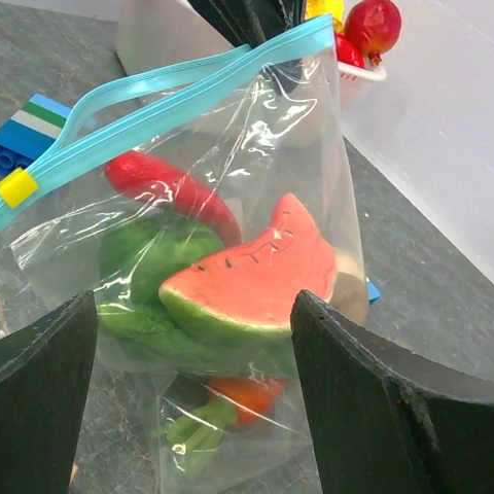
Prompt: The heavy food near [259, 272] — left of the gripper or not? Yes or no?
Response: No

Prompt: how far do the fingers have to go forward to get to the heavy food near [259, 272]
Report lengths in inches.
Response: ~2.5 in

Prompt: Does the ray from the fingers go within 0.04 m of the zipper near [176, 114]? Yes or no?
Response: Yes

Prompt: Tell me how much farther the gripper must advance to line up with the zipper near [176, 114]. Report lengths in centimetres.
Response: ~8.0 cm

